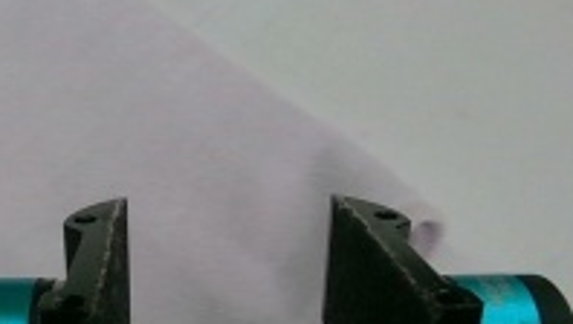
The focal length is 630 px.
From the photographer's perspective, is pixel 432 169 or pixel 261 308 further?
pixel 432 169

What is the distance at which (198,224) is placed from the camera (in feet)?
0.58

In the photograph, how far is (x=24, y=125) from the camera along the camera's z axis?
7.62 inches

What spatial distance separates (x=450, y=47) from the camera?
22.0cm

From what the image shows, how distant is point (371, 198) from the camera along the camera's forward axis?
18.5cm

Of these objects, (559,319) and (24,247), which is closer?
(559,319)

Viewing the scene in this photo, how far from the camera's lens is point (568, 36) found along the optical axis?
0.23 metres

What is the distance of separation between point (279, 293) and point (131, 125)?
7.2 cm

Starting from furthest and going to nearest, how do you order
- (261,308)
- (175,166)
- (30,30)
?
(30,30) → (175,166) → (261,308)

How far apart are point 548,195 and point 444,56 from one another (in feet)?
0.18

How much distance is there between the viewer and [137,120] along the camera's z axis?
19.7 centimetres

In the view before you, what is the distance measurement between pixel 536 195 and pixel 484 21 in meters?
0.07

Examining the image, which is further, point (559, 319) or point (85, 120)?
point (85, 120)

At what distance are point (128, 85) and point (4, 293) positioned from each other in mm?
137

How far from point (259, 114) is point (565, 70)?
3.74 inches

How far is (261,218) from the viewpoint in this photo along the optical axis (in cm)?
17.9

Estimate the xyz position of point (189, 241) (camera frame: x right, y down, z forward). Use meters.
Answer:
(-0.027, 0.022, 0.173)

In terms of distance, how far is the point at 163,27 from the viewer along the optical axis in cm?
22.0

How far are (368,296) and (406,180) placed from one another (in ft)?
0.32

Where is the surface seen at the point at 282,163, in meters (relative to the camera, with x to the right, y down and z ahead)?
(-0.002, 0.001, 0.190)

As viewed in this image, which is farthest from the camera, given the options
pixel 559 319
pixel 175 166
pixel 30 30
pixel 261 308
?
pixel 30 30

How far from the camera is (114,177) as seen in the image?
184mm

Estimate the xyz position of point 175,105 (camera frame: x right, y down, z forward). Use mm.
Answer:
(-36, -18, 201)
